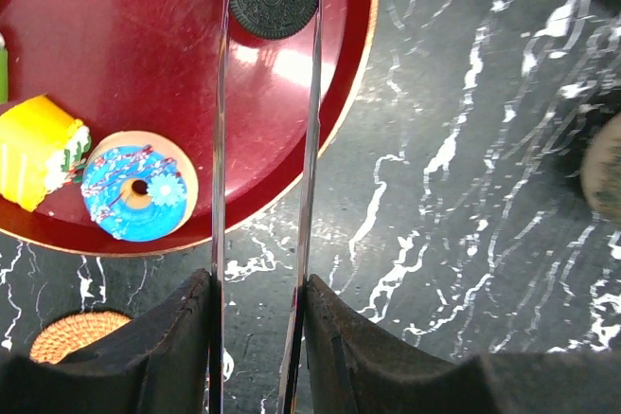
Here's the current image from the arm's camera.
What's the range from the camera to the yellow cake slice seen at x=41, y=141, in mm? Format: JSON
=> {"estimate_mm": 218}
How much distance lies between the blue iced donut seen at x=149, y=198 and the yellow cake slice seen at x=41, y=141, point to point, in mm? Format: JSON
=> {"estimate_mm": 68}
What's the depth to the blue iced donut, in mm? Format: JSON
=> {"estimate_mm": 260}
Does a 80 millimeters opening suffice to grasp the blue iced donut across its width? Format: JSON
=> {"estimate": true}
